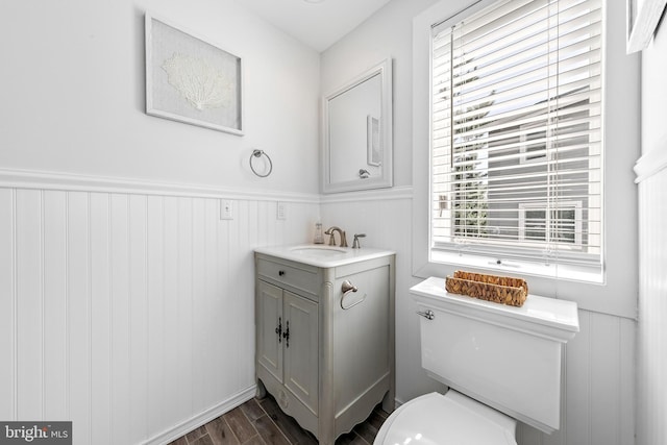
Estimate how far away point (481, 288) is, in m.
1.010
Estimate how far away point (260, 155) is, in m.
1.670
